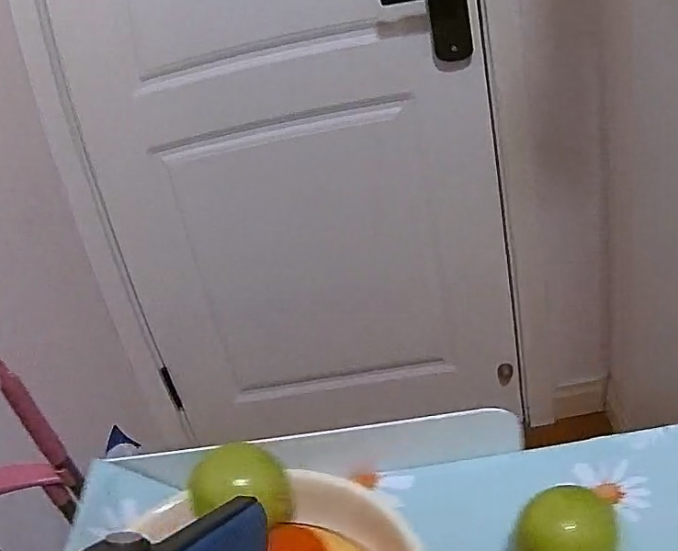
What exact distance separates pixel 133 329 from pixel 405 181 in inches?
25.65

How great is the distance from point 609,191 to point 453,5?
44.6 cm

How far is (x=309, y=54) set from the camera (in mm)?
1153

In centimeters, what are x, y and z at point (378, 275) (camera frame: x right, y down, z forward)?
(7.6, 0.1, 134.1)

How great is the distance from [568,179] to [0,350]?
3.401 ft

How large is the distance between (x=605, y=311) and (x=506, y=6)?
0.662 m

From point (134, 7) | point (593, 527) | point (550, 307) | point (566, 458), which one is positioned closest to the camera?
point (593, 527)

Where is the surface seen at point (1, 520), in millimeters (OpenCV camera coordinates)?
(-533, 348, 910)

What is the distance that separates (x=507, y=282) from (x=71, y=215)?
883 millimetres

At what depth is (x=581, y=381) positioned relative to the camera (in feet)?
4.722

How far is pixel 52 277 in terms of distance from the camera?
1205 millimetres

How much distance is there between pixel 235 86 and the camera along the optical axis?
1188 millimetres

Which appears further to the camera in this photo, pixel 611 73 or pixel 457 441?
pixel 611 73

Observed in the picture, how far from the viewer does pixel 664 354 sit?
0.985m

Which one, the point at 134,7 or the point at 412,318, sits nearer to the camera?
the point at 134,7

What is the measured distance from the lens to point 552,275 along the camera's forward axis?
1.315 metres

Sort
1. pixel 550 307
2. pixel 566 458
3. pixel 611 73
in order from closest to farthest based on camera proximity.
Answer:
pixel 566 458 < pixel 611 73 < pixel 550 307

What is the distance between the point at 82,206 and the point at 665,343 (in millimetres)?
1095

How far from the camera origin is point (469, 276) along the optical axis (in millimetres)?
1330

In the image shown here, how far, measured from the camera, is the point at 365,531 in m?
0.355

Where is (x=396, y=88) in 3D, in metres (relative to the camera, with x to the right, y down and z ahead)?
(0.091, -0.327, 1.168)

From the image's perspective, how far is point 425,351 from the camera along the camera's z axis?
4.658 feet

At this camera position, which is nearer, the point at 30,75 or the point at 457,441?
the point at 457,441
